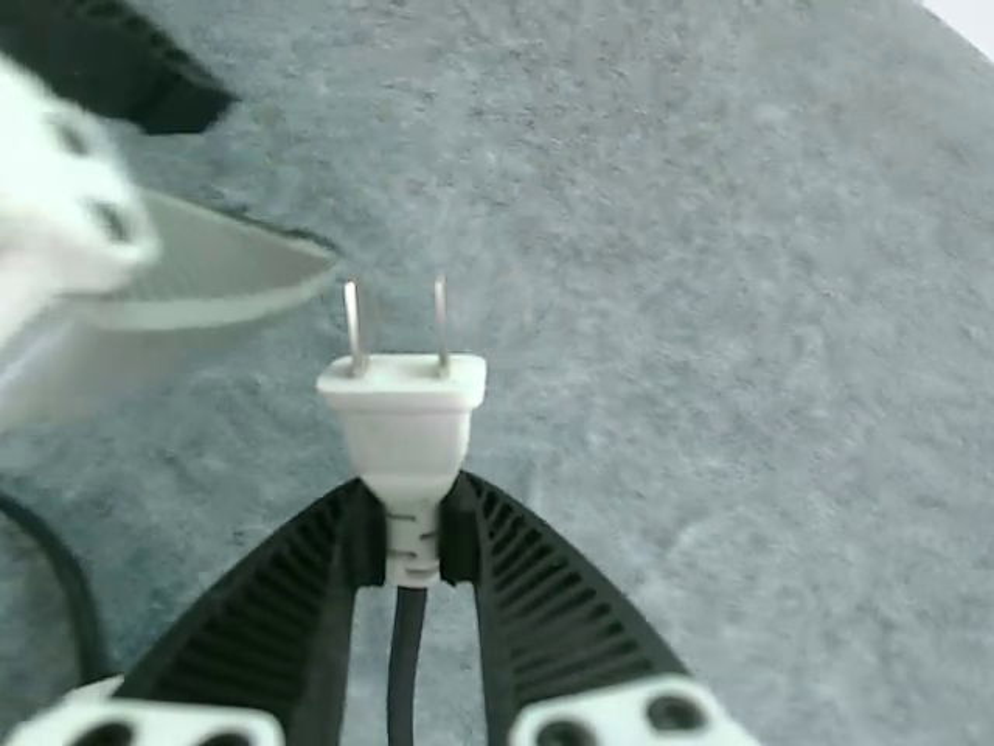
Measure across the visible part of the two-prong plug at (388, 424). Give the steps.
Physical span: about 2.3 cm
Edge pixels: (334, 411), (468, 445)
Span in pixels = sqrt((468 - 334)^2 + (445 - 411)^2) = 138 px
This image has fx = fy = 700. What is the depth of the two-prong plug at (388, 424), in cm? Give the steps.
Depth = focal length * physical span / span in pixels = 700 * 2.3 / 138 = 11.7 cm
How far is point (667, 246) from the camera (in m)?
0.265
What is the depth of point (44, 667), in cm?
17.0
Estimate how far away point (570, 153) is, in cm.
27.4
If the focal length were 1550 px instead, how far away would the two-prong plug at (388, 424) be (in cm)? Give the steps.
Depth = focal length * physical span / span in pixels = 1550 * 2.3 / 138 = 25.8 cm
